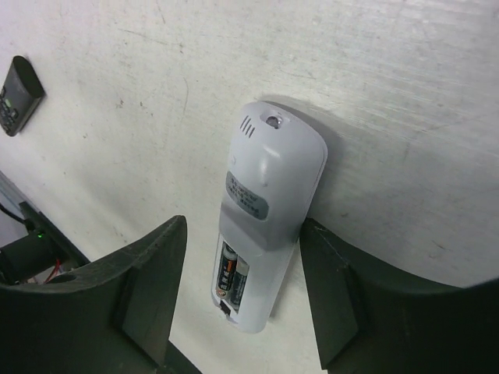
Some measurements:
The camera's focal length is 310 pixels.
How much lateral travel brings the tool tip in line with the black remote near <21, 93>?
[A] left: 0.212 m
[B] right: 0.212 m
[A]

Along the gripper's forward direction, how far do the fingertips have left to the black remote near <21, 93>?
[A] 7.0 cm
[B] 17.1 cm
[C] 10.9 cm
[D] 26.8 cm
[B]

